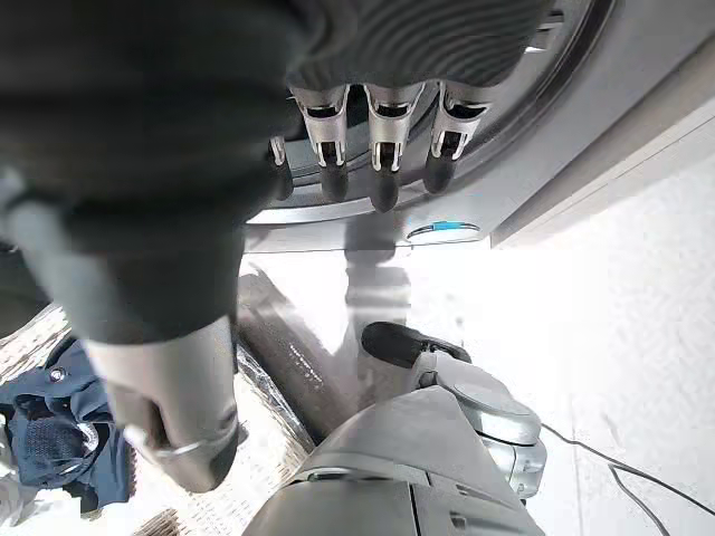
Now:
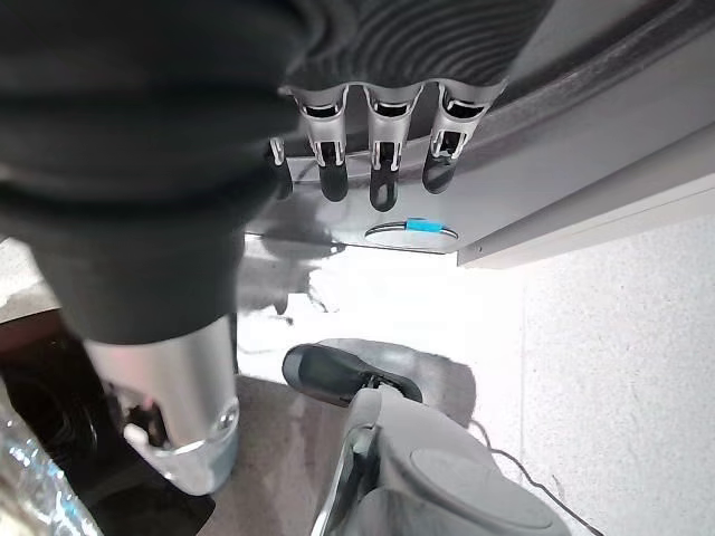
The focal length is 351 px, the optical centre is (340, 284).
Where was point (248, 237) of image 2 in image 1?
[319, 251]
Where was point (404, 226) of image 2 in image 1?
[432, 228]
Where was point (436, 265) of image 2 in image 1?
[471, 251]
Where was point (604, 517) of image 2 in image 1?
[660, 450]
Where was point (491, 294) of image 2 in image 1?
[525, 266]
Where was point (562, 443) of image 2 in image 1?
[610, 388]
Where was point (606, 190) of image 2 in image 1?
[551, 192]
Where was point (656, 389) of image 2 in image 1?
[701, 331]
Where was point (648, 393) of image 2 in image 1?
[693, 336]
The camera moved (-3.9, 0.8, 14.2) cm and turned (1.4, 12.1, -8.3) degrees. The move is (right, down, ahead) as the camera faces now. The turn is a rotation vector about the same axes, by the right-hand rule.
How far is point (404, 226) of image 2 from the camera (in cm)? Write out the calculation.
Same point in image 1: (432, 228)
Lens distortion: small
Without the rotation = (432, 228) rotated by (-1.4, -12.1, 8.3) degrees = (362, 247)
Disparity in x = 362 - 404 = -42 px
Pixels from centre = 362 - 340 = 22 px
Depth = (focal length × move right - pixels from centre × move ahead) / disparity = (351 × (-3.9) - 22 × 14.2) / (-42) = (-1368.9 - 312.4) / (-42) = -1681.3 / (-42) = 40.0 cm
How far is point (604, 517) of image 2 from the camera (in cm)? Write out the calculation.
Same point in image 1: (660, 450)
Lens distortion: small
Without the rotation = (660, 450) rotated by (-1.4, -12.1, 8.3) degrees = (525, 470)
Disparity in x = 525 - 604 = -79 px
Pixels from centre = 525 - 340 = 185 px
Depth = (focal length × move right - pixels from centre × move ahead) / disparity = (351 × (-3.9) - 185 × 14.2) / (-79) = (-1368.9 - 2627) / (-79) = -3995.9 / (-79) = 50.6 cm
